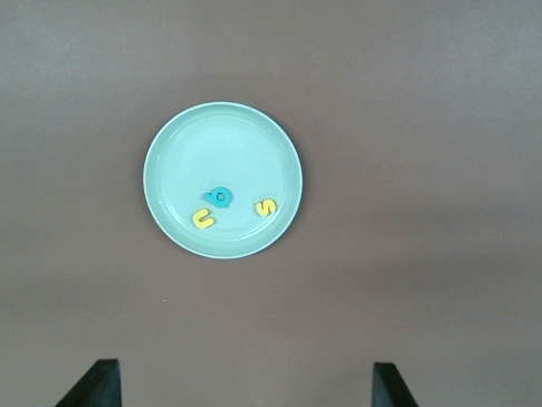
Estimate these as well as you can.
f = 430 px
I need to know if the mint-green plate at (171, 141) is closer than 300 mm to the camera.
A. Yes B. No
B.
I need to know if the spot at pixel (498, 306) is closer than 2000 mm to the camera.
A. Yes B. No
A.
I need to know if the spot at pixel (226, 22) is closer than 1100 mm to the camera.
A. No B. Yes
B.
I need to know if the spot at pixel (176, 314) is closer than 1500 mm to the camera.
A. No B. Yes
B.
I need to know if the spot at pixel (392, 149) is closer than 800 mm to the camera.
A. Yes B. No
A.
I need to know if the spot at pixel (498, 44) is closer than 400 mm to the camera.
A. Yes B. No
B.
